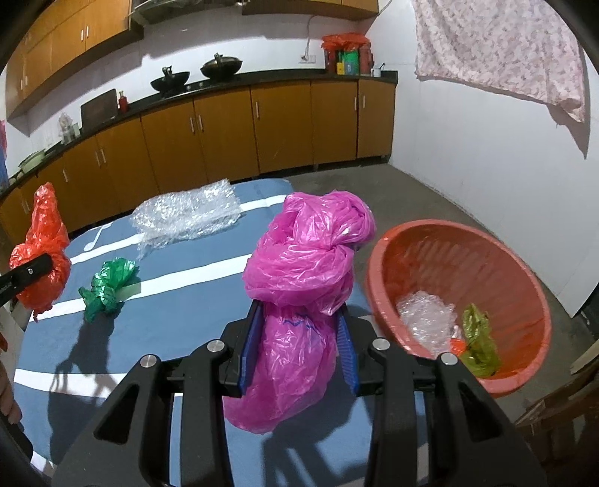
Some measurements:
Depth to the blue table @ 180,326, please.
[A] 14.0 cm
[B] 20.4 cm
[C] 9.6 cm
[B] 20.4 cm
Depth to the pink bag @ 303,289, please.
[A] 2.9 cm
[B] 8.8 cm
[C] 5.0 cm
[B] 8.8 cm
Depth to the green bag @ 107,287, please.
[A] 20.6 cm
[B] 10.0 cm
[A] 20.6 cm
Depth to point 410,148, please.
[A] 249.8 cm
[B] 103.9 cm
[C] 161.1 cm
[C] 161.1 cm
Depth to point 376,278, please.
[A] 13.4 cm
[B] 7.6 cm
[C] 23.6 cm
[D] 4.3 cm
[C] 23.6 cm
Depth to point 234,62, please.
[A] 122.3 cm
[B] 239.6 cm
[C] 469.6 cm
[A] 122.3 cm
